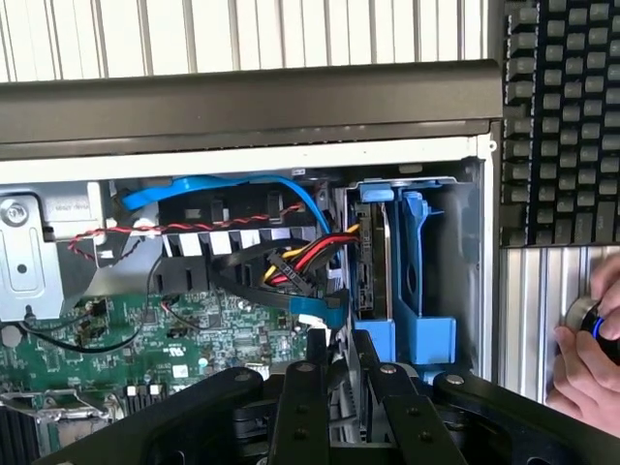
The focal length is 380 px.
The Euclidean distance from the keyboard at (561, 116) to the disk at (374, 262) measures 0.240 meters.
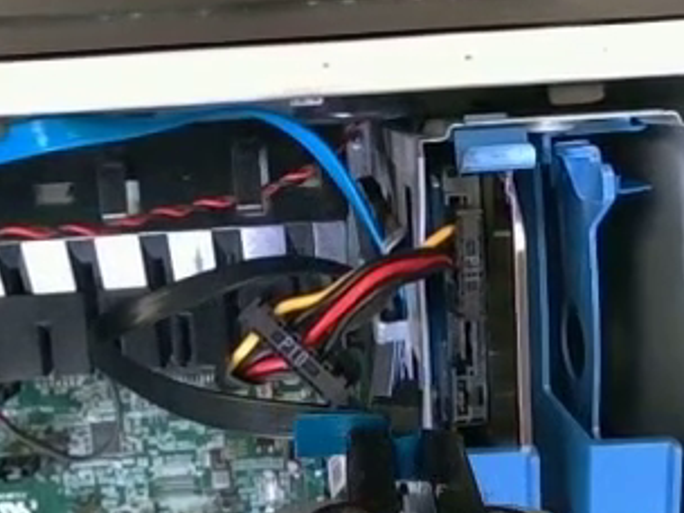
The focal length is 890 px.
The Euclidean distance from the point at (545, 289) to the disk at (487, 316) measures 0.046 meters.
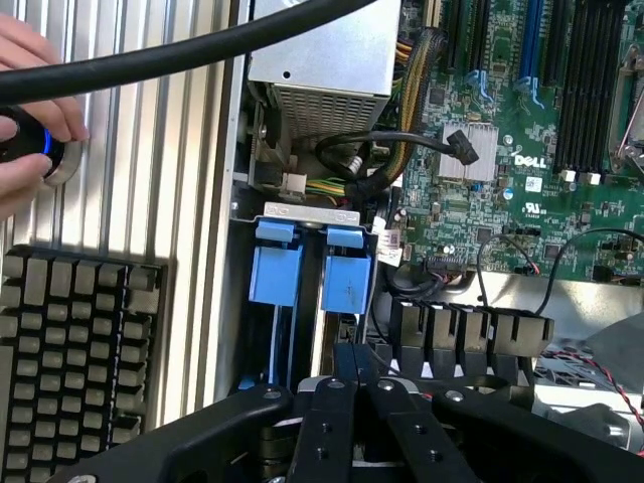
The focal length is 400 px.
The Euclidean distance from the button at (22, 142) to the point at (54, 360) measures 0.174 meters.
